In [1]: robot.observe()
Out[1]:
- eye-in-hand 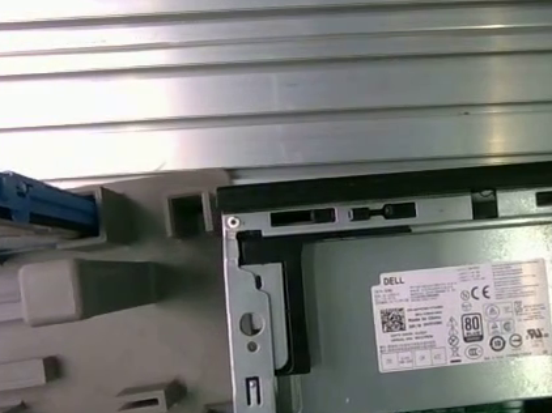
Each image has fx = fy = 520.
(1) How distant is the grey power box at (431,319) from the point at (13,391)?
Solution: Straight line: 31.0 centimeters.
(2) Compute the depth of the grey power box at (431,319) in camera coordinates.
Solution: 21.5 centimeters from the camera.
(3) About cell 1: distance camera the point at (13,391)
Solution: Its depth is about 37.5 centimeters.
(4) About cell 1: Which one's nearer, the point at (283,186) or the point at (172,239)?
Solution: Pretty sure it's the point at (283,186).
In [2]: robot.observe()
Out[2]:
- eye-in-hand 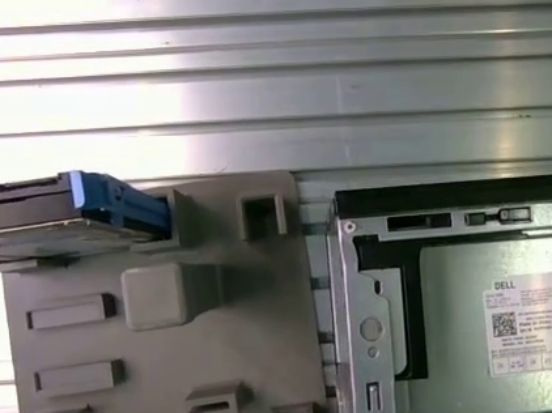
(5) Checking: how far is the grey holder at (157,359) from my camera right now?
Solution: It's roughly 36.9 centimeters from the lens.
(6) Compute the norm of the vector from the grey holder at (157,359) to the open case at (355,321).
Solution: 21.3 centimeters
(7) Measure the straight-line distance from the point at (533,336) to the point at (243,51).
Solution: roughly 28.6 centimeters
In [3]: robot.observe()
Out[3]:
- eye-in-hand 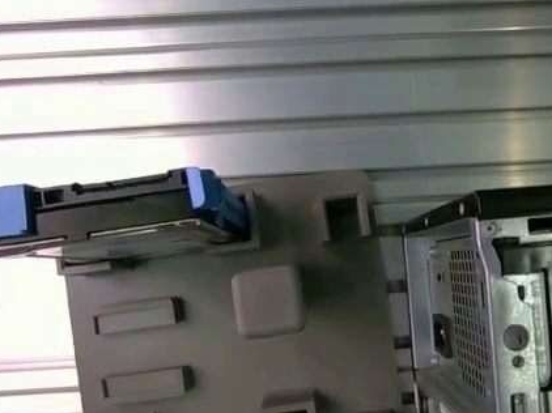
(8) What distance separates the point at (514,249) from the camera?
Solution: Depth: 18.9 centimeters.
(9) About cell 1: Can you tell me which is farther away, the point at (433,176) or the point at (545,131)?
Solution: The point at (545,131) is more distant.
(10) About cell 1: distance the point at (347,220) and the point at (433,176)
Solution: That's roughly 4.0 centimeters.
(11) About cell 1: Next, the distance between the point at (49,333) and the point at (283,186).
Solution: The distance is about 25.1 centimeters.
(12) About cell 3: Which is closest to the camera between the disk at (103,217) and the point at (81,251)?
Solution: That's the disk at (103,217).
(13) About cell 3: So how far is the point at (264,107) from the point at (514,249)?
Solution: 22.7 centimeters or so.
